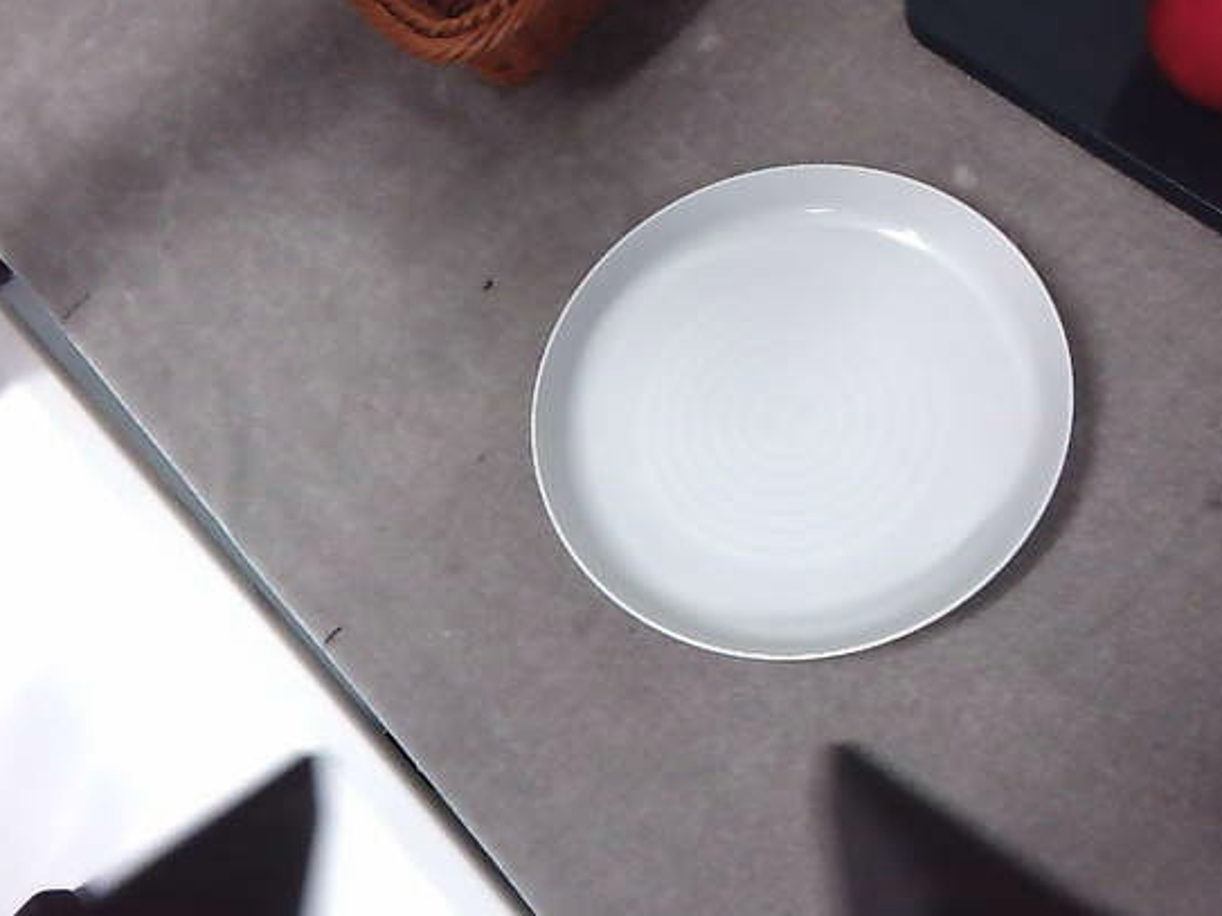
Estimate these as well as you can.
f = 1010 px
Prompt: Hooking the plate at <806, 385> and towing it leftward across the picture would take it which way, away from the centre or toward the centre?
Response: Toward the centre.

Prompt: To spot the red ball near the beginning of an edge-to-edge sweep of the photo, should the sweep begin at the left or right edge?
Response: Right.

